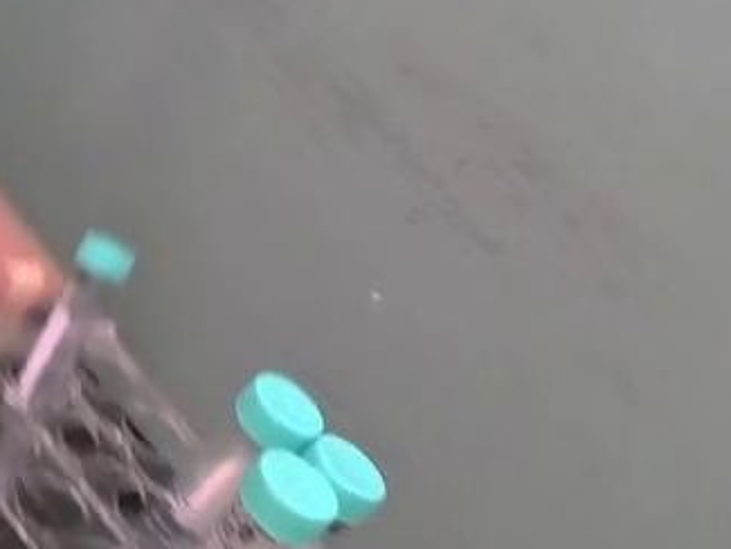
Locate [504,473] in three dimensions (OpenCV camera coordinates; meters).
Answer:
(0.107, 0.153, 0.674)

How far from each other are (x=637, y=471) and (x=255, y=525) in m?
0.418

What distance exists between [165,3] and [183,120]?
0.109m

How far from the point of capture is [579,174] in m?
0.650

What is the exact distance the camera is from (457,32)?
2.266 feet

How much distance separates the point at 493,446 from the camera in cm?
67.7

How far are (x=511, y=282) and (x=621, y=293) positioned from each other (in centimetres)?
8.3

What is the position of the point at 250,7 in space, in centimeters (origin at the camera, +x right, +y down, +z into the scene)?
(-9.8, -23.0, 77.1)

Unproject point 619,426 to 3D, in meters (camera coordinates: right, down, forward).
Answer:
(0.185, 0.111, 0.637)

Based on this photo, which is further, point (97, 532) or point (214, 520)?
point (97, 532)

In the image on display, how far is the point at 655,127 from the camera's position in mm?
627

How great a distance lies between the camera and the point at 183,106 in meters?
0.801

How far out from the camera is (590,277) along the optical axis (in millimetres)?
646

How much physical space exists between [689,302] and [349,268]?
26.7cm

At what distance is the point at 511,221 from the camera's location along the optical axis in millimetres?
672

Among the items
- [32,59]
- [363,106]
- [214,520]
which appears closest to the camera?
[214,520]

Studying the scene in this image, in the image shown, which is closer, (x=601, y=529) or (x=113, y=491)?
(x=113, y=491)

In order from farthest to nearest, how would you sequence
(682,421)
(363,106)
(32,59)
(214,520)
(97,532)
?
(32,59) → (363,106) → (682,421) → (97,532) → (214,520)

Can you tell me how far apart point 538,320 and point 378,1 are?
0.287 m

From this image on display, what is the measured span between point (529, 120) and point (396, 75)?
0.383 feet

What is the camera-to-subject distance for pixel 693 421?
61.5 cm

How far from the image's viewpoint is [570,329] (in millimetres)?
653
